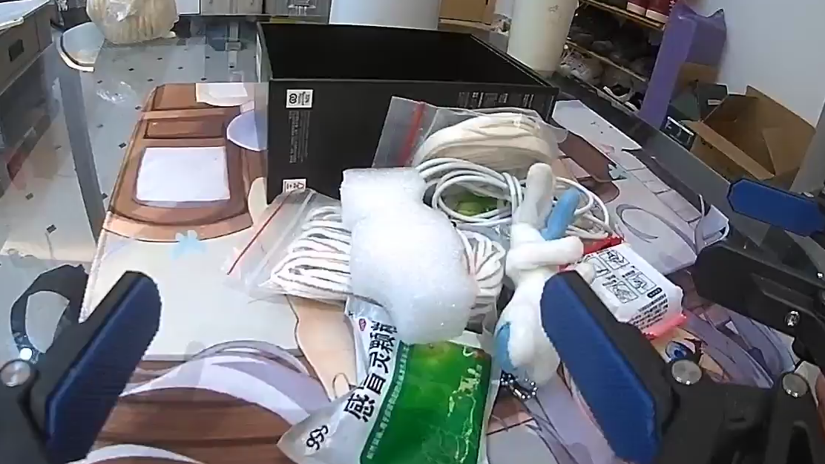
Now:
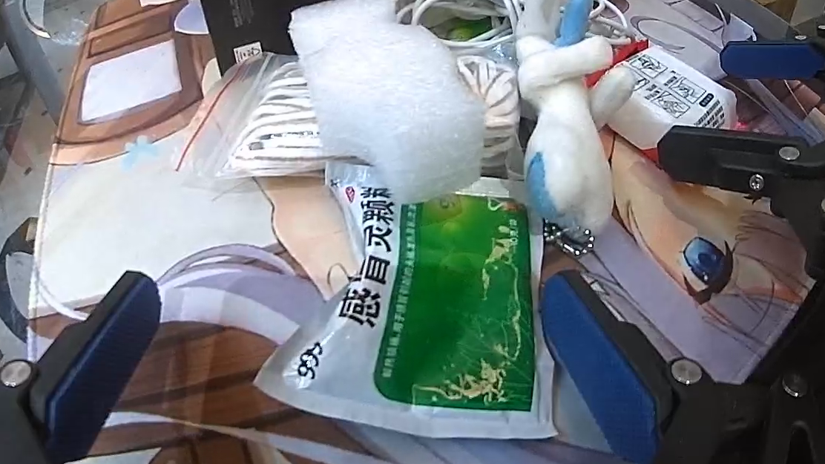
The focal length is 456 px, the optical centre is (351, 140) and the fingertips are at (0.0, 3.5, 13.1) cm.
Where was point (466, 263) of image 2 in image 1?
[439, 390]
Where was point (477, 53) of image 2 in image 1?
[479, 230]
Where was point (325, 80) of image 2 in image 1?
[366, 245]
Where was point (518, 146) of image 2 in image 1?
[495, 311]
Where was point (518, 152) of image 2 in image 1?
[493, 315]
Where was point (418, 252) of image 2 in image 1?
[406, 376]
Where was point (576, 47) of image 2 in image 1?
[555, 243]
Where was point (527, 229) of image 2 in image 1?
[489, 373]
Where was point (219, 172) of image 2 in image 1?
[260, 284]
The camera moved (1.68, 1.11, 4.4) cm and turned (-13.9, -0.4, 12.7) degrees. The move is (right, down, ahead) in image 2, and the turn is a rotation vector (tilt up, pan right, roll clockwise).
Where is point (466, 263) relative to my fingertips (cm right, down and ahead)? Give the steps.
In image 1: (439, 390)
Lens distortion: too large to triangulate
Depth ≈ 11.5 cm
Right of the camera = (x - centre x) × depth / focal length = (466 - 351) × 11.5 / 456 = 2.9 cm
Down from the camera = (y - centre y) × depth / focal length = (263 - 140) × 11.5 / 456 = 3.1 cm
Offset = (right, down, depth) - fingertips = (2.9, 3.1, 11.5) - (0.0, 3.5, 13.1) = (2.9, -0.4, -1.6) cm
Between the fingers? maybe
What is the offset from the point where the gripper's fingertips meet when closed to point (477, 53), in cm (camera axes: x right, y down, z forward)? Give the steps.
In image 1: (479, 230)
Lens distortion: too large to triangulate
Depth ≈ 16.8 cm
Right of the camera ≈ 4.8 cm
Down from the camera ≈ -3.4 cm
Offset = (right, down, depth) - fingertips = (4.8, -3.4, 16.8) - (0.0, 3.5, 13.1) = (4.8, -6.9, 3.7) cm
Between the fingers? no
